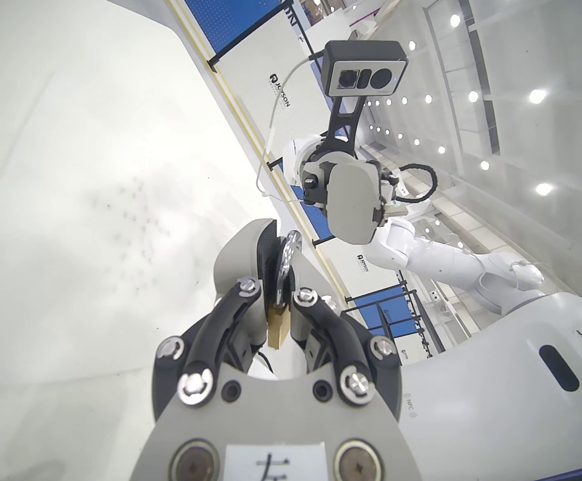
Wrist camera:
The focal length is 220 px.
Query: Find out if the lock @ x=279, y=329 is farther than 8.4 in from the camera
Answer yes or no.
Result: no
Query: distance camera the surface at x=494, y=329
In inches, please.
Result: 14 in
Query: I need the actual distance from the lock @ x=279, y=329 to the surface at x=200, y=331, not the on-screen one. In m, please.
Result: 0.05 m
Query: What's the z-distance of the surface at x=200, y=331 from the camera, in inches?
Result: 3 in
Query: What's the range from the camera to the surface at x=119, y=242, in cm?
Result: 22 cm
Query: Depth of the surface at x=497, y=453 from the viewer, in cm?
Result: 26 cm
